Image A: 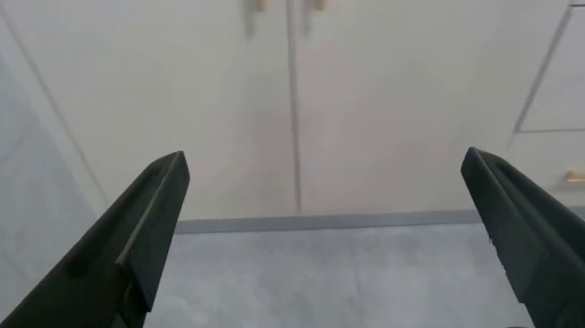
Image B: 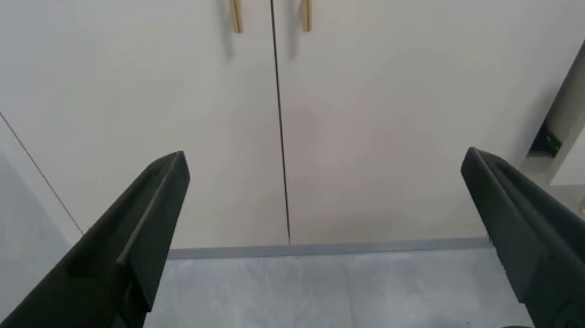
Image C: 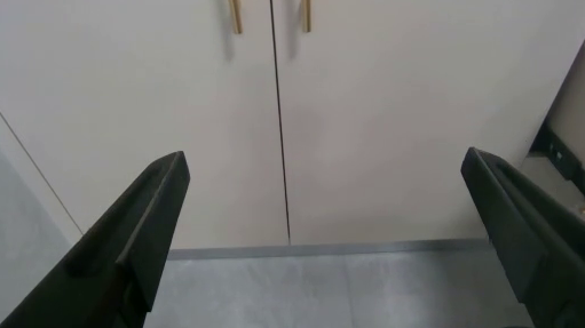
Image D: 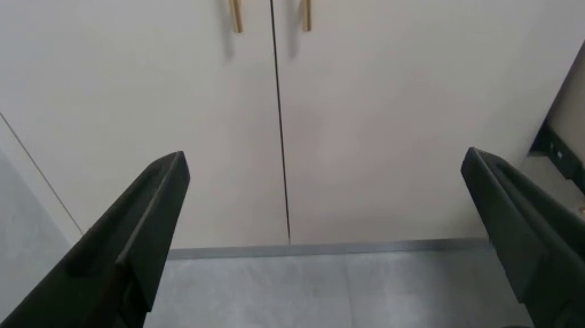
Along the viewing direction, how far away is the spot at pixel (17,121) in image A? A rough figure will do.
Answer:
23 in
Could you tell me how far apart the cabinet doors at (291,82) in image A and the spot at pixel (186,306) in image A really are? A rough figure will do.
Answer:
20 in
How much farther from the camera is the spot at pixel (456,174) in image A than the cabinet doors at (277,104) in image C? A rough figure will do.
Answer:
8 in
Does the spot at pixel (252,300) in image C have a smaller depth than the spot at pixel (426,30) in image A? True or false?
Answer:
false
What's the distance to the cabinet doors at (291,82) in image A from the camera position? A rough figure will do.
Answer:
23 in
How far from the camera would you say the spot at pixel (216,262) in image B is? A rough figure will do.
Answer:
32 in
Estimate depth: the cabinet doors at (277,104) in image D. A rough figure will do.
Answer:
21 in
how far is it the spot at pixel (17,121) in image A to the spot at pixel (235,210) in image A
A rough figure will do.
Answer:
16 in
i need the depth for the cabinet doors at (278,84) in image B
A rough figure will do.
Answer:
20 in
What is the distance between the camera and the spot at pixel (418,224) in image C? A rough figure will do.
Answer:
28 in
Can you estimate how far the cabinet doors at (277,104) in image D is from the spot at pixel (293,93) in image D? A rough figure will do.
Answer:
1 in
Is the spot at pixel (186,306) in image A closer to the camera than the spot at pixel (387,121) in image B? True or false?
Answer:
false
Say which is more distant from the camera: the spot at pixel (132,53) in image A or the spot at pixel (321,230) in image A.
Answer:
the spot at pixel (321,230) in image A
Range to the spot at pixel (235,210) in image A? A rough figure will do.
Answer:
31 in
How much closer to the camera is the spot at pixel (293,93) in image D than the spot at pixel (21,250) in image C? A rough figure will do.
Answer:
3 in
